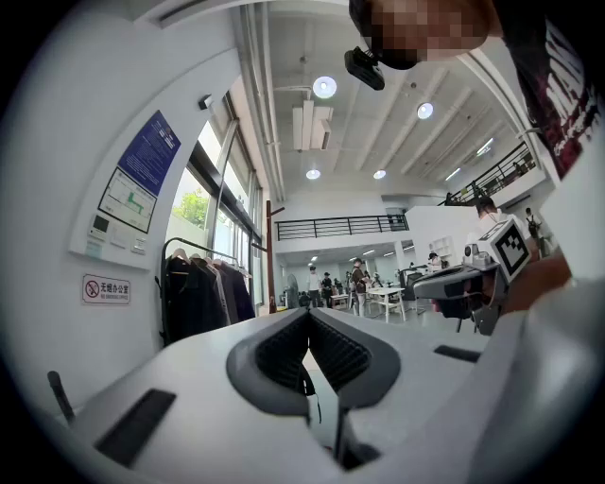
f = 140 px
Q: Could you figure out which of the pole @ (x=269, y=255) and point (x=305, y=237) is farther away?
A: Point (x=305, y=237).
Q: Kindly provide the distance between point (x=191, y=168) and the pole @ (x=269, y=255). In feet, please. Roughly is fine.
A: 5 ft.
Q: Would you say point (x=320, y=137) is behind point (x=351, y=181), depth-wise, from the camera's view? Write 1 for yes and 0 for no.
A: 0
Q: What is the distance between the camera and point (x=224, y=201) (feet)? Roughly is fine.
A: 7 ft.
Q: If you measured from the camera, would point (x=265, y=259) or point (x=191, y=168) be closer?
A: Point (x=191, y=168).
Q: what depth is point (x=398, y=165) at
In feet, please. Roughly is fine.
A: 18 ft.
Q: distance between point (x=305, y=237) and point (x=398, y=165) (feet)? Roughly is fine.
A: 18 ft.
